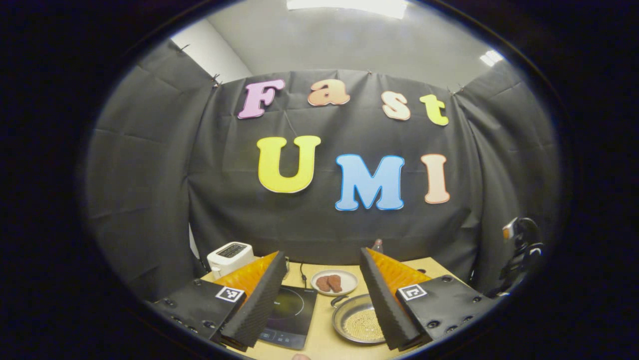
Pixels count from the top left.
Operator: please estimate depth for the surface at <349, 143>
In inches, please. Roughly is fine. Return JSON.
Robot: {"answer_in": 33}
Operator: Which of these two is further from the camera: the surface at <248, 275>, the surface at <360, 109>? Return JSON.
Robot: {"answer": "surface at <360, 109>"}
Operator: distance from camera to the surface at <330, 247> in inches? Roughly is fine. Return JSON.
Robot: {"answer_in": 32}
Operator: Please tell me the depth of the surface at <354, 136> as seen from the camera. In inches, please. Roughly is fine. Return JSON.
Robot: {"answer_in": 33}
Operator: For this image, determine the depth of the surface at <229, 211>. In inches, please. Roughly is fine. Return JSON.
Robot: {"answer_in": 33}
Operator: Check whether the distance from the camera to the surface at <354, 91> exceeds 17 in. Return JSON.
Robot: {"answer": true}
